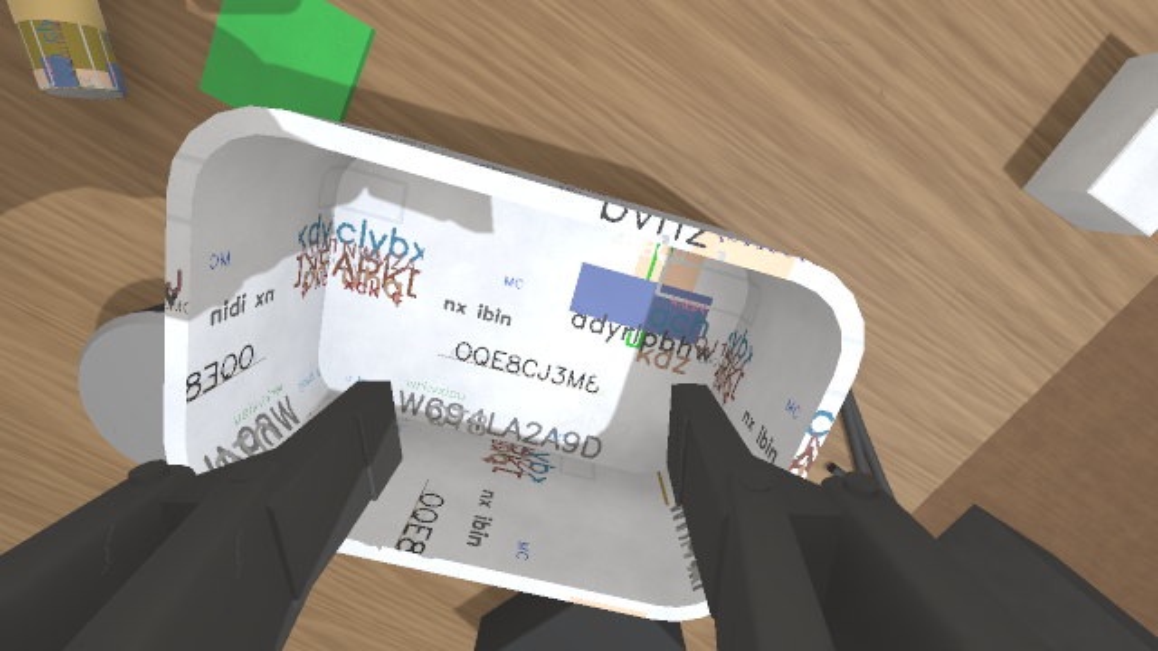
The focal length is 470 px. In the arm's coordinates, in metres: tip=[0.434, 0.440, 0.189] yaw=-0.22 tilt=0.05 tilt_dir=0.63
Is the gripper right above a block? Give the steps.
Block: at (1110, 158)
Where the gripper would land: (556, 290)
Offset right in the image ≈ 0.225 m
Offset up in the image ≈ 0.060 m
Image right, in the arm's axes = (cos(yaw), sin(yaw)) = (cos(-0.22), sin(-0.22)) = (0.976, -0.218)
Image up, in the arm's axes = (-sin(yaw), cos(yaw)) = (0.218, 0.976)
Move = offset right × image right + offset up × image up = 0.225 × (0.976, -0.218) + 0.060 × (0.218, 0.976) = (0.233, 0.010) m
Target = tip + move = (0.434, 0.440) + (0.233, 0.010) = (0.667, 0.450) m
Length of the move = √(0.233² + 0.010²) = 0.233 m
Lined up (within 0.02 m)? 0.233 ≥ 0.02, so no
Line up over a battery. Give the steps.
Battery: at (69, 47)
Where the gripper would land: (556, 290)
Offset right in the image ≈ -0.186 m
Offset up in the image ≈ 0.103 m
Image right, in the arm's axes = (cos(yaw), sin(yaw)) = (cos(-0.22), sin(-0.22)) = (0.976, -0.218)
Image up, in the arm's axes = (-sin(yaw), cos(yaw)) = (0.218, 0.976)
Move = offset right × image right + offset up × image up = -0.186 × (0.976, -0.218) + 0.103 × (0.218, 0.976) = (-0.159, 0.141) m
Target = tip + move = (0.434, 0.440) + (-0.159, 0.141) = (0.275, 0.581) m
Length of the move = √((-0.159)² + 0.141²) = 0.213 m
Lined up before the move (within 0.02 m)? 0.213 ≥ 0.02, so no
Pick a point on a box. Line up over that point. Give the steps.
Box: at (570, 628)
Where the gripper would land: (556, 290)
Offset right in the image ≈ 0.005 m
Offset up in the image ≈ -0.182 m
Image right, in the arm's axes = (cos(yaw), sin(yaw)) = (cos(-0.22), sin(-0.22)) = (0.976, -0.218)
Image up, in the arm's axes = (-sin(yaw), cos(yaw)) = (0.218, 0.976)
Move = offset right × image right + offset up × image up = 0.005 × (0.976, -0.218) + (-0.182) × (0.218, 0.976) = (-0.035, -0.179) m
Target = tip + move = (0.434, 0.440) + (-0.035, -0.179) = (0.399, 0.261) m
Length of the move = √((-0.035)² + (-0.179)²) = 0.182 m
Lined up before the move (within 0.02 m)? 0.182 ≥ 0.02, so no
